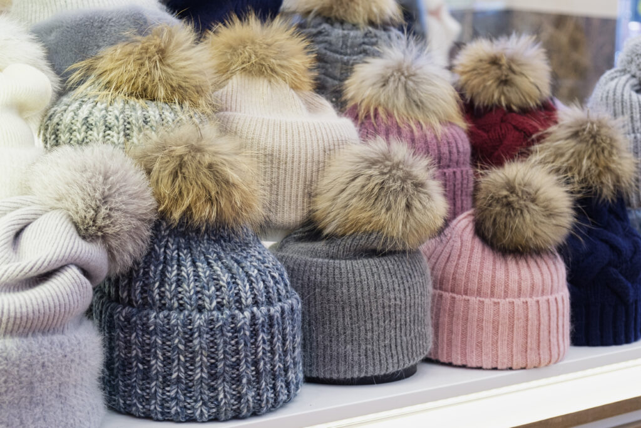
- As seen in the photo, which lies farther from the camera: the blue-gray marled knit hat at (200, 294) or the beige knit hat at (276, 112)?
- the beige knit hat
- between the dusty pink knit hat at (503, 274) and the folded knit cuff at (200, 359) which is further from camera
- the dusty pink knit hat
- How much deeper does pixel (268, 111) sit in the image than pixel (89, 245)?
- 0.9 ft
- Is the heather gray knit hat at (367, 265) nearer than 3 ft to the camera or not? Answer yes or no.
- no
- How far would I have to move to get from the blue-gray marled knit hat at (200, 294) to the dusty pink knit hat at (503, 274) in a straight line?
- 1.4 ft
